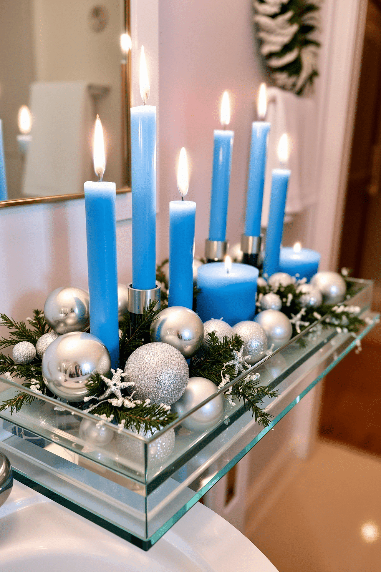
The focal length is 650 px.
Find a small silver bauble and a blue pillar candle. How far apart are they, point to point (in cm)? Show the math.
Small silver bauble: pixel (73, 364), depth ≈ 68.5 cm
Blue pillar candle: pixel (101, 254), depth ≈ 72.2 cm
Offset across the image ≈ 12.1 cm
Depth offset = 72.2 − 68.5 = 3.7 cm
Distance = √(offset across the image² + depth offset²) = √(12.1² + 3.7²) = 12.7 cm
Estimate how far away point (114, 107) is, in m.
0.95
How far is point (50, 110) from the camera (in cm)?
84.5
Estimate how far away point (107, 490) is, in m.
0.66
